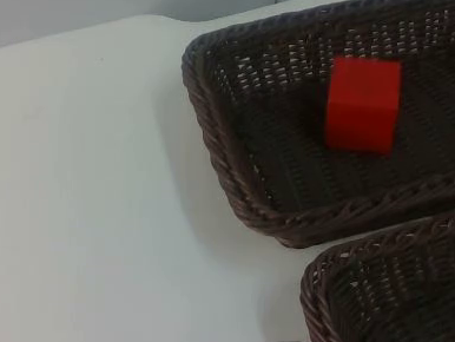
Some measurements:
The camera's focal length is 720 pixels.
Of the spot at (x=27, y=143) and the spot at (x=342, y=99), the spot at (x=27, y=143) is lower.
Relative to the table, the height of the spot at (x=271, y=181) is 2 centimeters.
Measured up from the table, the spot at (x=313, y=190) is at 2 centimeters.
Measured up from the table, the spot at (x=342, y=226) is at 7 centimeters.
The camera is 44 centimeters above the table.
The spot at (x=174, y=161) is 0 centimeters above the table.
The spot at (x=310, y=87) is 2 centimeters above the table.
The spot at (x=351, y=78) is 7 centimeters above the table.
